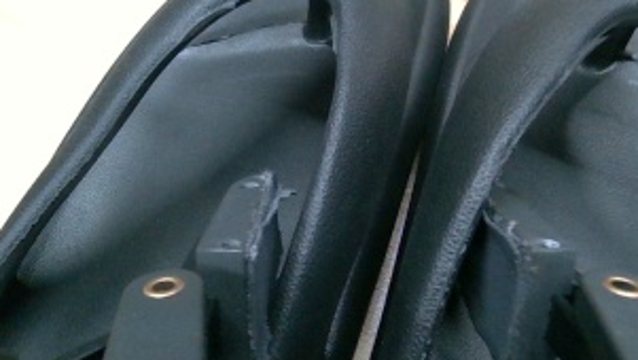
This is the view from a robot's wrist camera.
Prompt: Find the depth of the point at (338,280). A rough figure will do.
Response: 3 inches

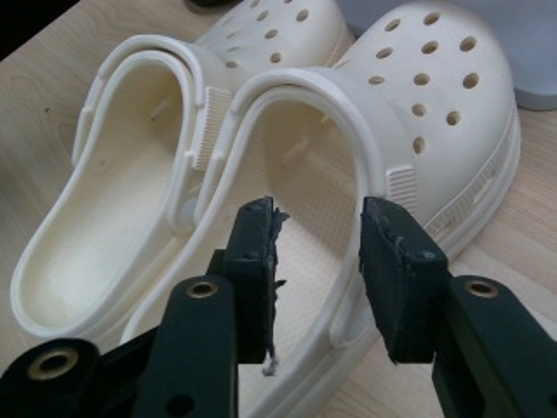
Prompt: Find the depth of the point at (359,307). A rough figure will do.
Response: 5 inches

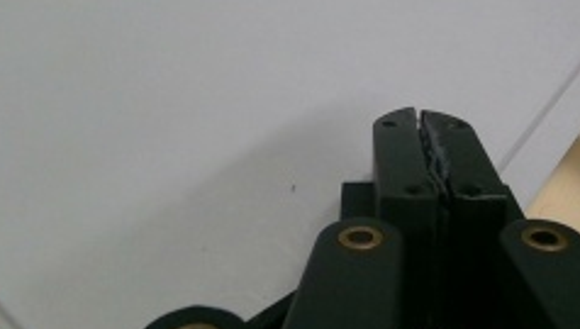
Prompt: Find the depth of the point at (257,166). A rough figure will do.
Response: 4 inches

